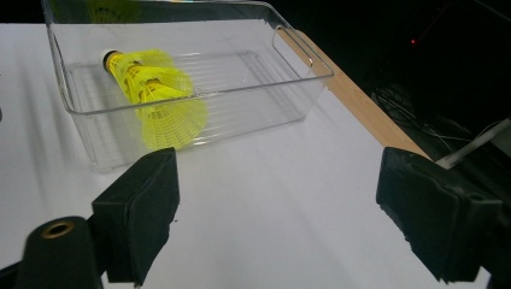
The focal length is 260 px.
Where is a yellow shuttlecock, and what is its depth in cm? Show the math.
Location: (151, 81)
Edges: (137, 51), (185, 144)
Span in the image = √((185 - 137)² + (144 - 51)²) = 105 px
Physical span ≈ 10.6 cm
Depth = focal length · physical span / span in the image = 260 · 10.6 / 105 = 26.2 cm
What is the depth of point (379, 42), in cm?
133.9
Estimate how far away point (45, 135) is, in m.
0.237
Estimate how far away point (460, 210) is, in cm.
6.1
